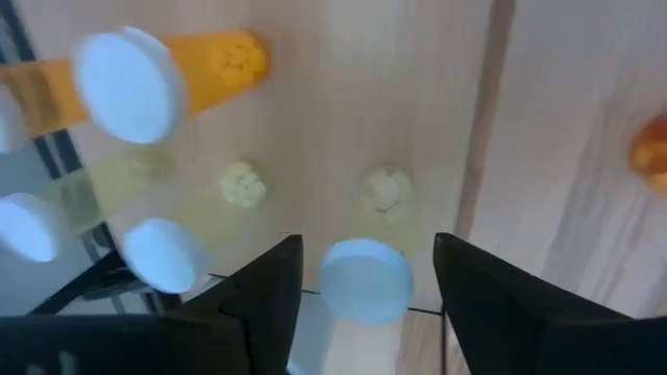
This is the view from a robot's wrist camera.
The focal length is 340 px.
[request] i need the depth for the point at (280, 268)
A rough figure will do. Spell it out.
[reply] Eight centimetres
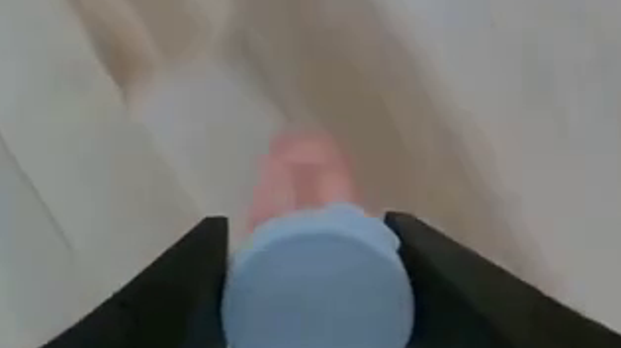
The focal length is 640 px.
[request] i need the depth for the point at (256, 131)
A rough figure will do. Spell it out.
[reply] Nineteen centimetres
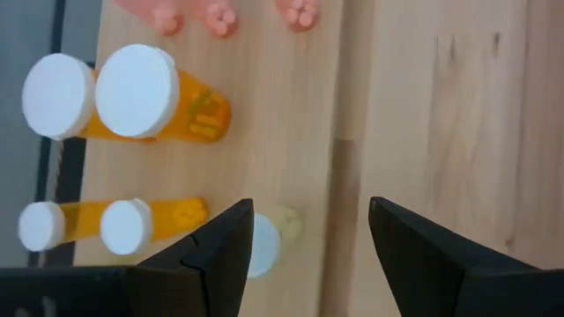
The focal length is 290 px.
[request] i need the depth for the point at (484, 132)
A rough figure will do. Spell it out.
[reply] Nineteen centimetres
